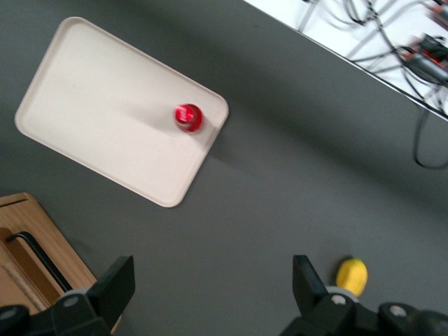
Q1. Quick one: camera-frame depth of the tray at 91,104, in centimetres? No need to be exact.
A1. Somewhere near 56 centimetres.

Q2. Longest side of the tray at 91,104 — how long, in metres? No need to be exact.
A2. That's around 0.39 metres.

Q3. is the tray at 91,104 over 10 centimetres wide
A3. yes

